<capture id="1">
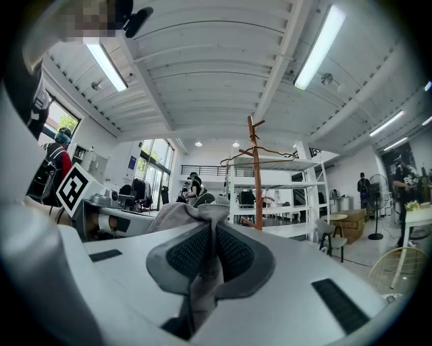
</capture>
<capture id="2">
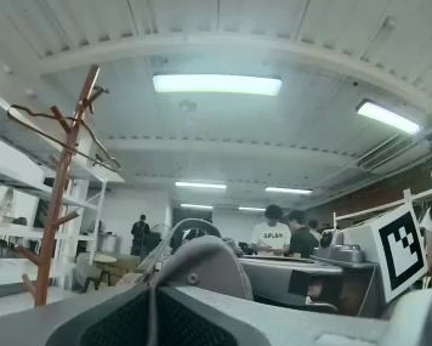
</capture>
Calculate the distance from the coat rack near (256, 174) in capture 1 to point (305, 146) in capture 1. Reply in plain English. They're about 2.91 metres apart.
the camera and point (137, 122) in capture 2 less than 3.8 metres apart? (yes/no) yes
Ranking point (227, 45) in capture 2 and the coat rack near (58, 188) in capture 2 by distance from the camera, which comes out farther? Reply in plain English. That would be point (227, 45) in capture 2.
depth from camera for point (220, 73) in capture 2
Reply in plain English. Point (220, 73) in capture 2 sits about 1.64 metres away.
